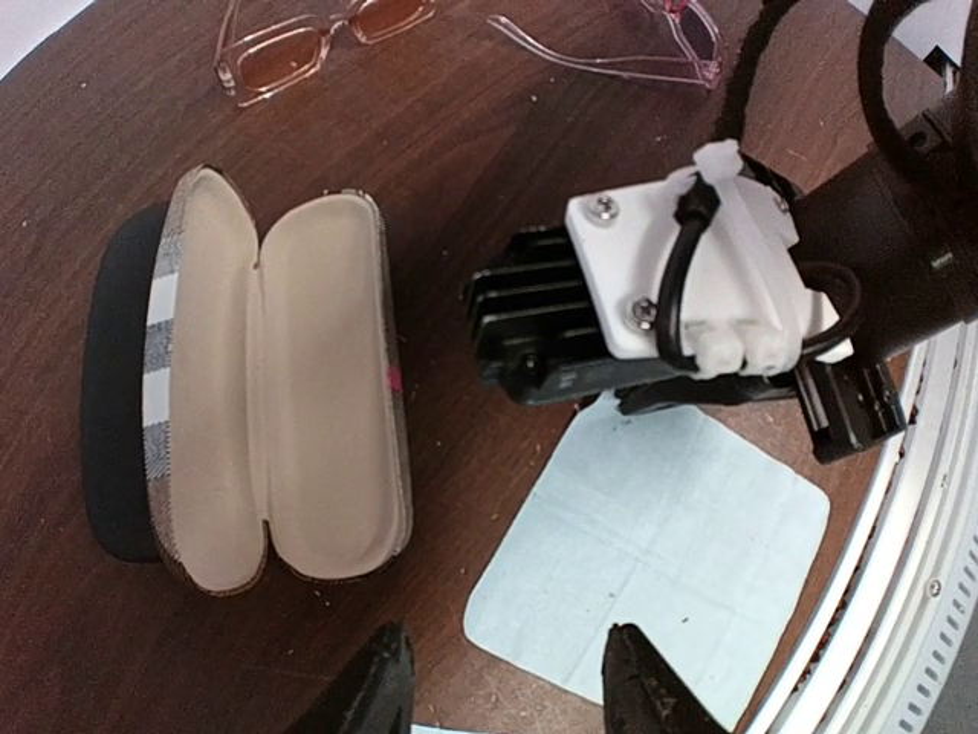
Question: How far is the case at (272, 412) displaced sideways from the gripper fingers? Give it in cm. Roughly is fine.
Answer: 10 cm left to line up with the case at (272, 412).

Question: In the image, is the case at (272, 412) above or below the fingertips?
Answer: In the image, the case at (272, 412) is above the fingertips.

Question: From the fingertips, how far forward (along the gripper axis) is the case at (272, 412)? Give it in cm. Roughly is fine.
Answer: Approx. 11 cm.

